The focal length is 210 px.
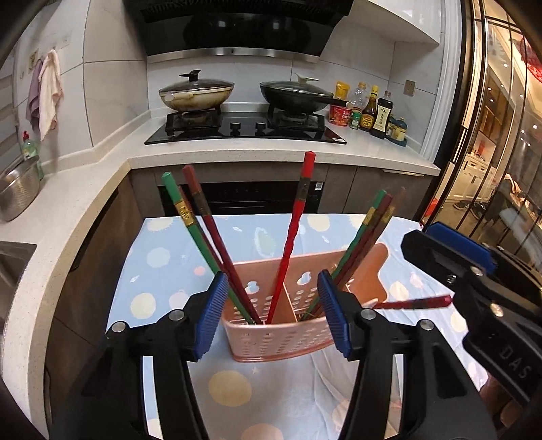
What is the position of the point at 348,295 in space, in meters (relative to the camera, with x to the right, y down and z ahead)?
(0.036, 0.036, 0.090)

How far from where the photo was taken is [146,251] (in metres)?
0.340

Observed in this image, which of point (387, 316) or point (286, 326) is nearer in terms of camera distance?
point (286, 326)

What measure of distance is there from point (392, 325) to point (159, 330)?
9.3 cm

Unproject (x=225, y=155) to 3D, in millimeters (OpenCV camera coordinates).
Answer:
(-136, -191, 592)

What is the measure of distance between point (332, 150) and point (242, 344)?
0.649m

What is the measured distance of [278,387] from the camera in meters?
0.201

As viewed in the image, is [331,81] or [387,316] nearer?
[387,316]

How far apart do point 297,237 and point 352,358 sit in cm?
34.4

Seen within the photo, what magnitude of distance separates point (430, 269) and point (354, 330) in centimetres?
5.1

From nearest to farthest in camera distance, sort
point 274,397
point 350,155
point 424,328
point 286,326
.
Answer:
point 424,328
point 286,326
point 274,397
point 350,155

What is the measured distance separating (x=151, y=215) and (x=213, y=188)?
0.891 ft

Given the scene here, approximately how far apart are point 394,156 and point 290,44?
0.726 m

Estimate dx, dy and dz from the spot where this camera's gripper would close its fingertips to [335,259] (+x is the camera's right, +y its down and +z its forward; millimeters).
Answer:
(67, 6, 78)

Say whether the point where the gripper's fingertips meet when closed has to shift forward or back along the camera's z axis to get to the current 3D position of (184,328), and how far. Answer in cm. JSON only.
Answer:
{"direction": "back", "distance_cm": 6.1}

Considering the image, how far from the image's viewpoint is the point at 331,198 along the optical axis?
2.588 feet

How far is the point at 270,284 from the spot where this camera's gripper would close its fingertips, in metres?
0.080

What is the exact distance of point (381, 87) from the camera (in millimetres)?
1010

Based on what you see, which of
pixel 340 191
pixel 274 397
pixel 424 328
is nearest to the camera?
pixel 424 328

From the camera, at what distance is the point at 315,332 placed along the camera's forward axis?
17.5cm

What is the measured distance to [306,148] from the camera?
64.5cm

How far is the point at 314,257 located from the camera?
0.650 feet

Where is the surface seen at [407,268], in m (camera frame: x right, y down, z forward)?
(0.292, 0.104, 0.372)

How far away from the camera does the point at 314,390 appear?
19.9 cm

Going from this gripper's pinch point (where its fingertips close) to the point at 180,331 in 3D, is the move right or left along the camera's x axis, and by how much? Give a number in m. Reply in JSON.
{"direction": "left", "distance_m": 0.035}

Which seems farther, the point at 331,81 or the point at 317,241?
the point at 331,81

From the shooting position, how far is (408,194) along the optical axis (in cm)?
85.0
